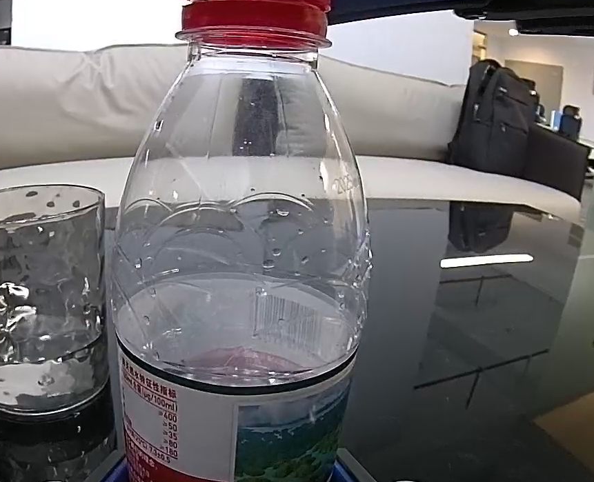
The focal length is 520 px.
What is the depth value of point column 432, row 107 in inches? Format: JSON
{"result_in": 75}
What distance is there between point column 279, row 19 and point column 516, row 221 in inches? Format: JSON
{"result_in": 30}
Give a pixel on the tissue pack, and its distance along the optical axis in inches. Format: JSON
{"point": null, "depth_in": null}
